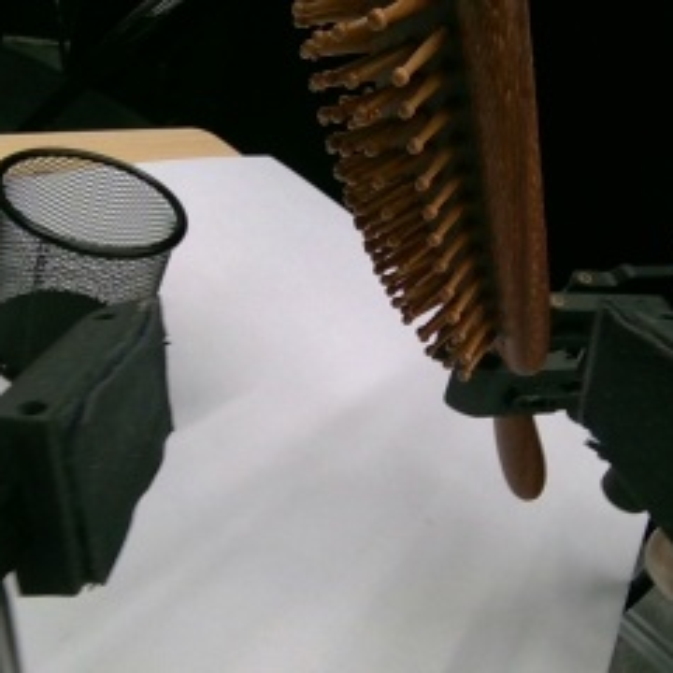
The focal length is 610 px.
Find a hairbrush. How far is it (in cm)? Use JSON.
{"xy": [433, 110], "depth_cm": 12.4}
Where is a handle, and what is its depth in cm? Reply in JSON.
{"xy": [520, 441], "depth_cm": 23.9}
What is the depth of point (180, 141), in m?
0.656
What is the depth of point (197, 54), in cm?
130.2
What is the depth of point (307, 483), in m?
0.345
